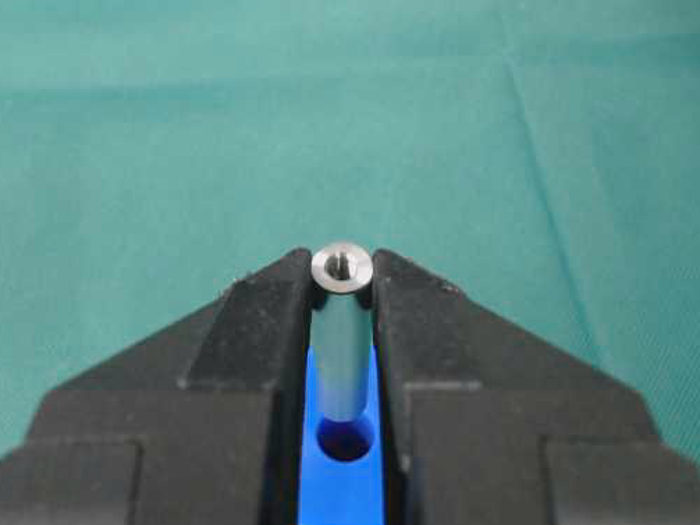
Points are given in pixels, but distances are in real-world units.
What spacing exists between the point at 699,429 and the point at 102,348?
0.178 metres

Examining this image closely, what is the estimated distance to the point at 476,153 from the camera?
31.8 cm

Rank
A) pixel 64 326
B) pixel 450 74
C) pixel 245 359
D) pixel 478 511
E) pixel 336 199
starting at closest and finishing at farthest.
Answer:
1. pixel 478 511
2. pixel 245 359
3. pixel 64 326
4. pixel 336 199
5. pixel 450 74

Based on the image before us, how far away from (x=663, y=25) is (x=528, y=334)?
0.925 feet

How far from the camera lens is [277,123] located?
1.063 ft

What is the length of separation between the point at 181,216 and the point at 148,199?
0.045 feet

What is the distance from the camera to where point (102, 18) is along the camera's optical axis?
1.152 ft

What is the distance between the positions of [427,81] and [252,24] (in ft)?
0.240

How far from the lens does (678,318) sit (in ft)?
0.931

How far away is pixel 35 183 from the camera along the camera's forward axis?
30.7 cm

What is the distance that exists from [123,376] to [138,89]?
9.91 inches

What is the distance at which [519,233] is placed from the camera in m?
0.300

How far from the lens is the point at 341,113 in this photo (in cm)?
32.7

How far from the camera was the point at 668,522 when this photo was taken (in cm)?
8.0

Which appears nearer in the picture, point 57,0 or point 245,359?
point 245,359

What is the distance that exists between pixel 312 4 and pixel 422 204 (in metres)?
0.105

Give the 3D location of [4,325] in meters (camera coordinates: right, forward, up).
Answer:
(-0.106, 0.277, -0.019)

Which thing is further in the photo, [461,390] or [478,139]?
[478,139]

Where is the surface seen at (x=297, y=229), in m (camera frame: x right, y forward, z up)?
(-0.018, 0.300, 0.011)

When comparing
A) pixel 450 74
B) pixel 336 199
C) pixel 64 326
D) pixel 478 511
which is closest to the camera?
pixel 478 511

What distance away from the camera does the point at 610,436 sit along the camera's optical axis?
87 millimetres

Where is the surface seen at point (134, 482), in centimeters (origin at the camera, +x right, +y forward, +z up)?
(-1.9, 8.0, -1.9)

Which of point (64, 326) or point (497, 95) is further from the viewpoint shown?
point (497, 95)
